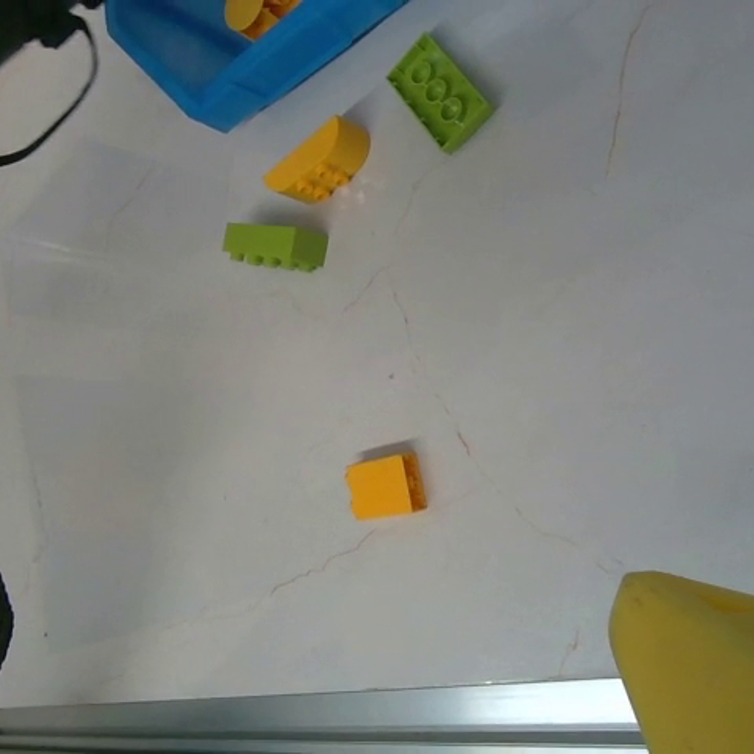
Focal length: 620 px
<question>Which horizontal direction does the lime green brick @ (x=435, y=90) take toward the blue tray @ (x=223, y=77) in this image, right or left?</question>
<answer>left</answer>
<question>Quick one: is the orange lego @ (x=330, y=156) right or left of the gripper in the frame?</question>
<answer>right</answer>
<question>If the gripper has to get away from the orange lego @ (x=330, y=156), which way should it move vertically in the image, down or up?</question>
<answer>down</answer>
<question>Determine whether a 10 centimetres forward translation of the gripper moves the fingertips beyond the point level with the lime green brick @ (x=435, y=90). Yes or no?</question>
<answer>No.</answer>
